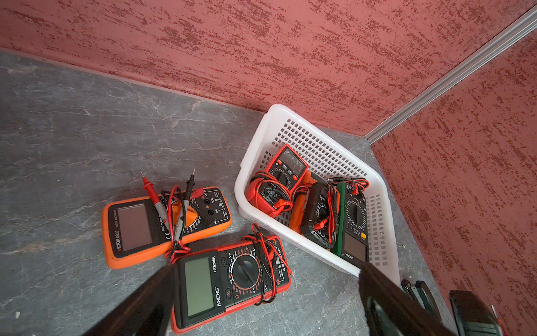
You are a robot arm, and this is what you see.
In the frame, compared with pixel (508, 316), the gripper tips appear higher.
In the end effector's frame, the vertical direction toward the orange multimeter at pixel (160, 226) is down.
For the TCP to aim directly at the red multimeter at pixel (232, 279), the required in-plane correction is 0.051m left and 0.185m down.
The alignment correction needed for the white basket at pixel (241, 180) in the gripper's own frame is 0.038m left and 0.060m down.
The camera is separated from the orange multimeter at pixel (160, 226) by 0.264m.
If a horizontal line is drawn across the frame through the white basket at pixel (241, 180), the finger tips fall below it.
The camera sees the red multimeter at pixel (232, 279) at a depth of 0.286m.
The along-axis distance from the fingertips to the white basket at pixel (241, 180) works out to 0.186m.
